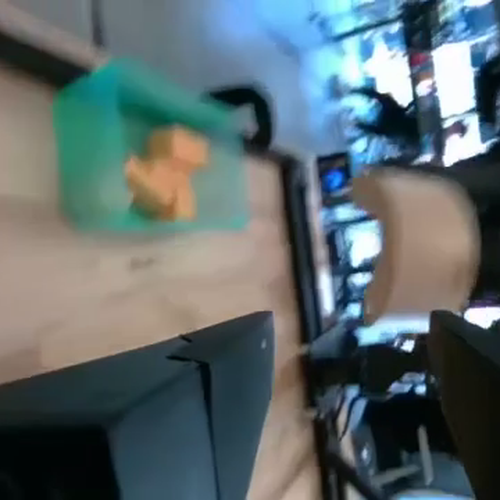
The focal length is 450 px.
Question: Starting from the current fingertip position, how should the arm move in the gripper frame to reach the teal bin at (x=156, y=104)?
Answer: left: 15.3 centimetres, then up: 4.4 centimetres, then forward: 32.9 centimetres

